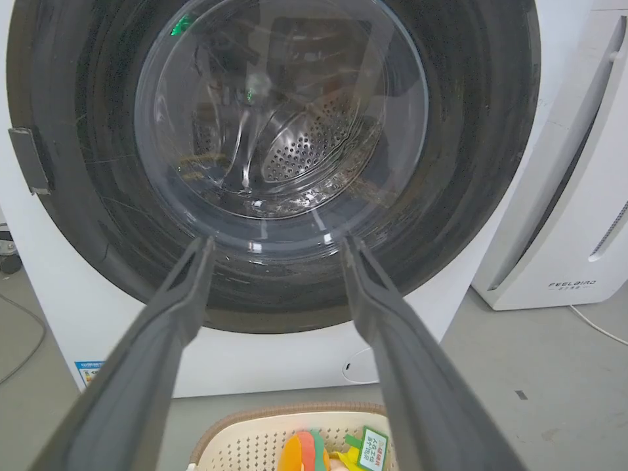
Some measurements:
quick check: the white FEELAIR appliance at (x=588, y=163) or the door at (x=272, y=131) closer to cam? Answer: door
the depth at the point at (x=24, y=225), in millimetres? Answer: 321
Estimate the camera's range to the small grey catch at (x=27, y=159). Report lengths in millimetres. Answer: 255
The point at (x=464, y=189) or the point at (x=627, y=314), farther from camera? Answer: point at (x=627, y=314)
Which sits closer to the camera, the point at (x=219, y=381) or the point at (x=272, y=39), in this frame? Answer: point at (x=272, y=39)
Is the point at (x=579, y=143) less than 1000 mm away from where the picture was taken? Answer: Yes.
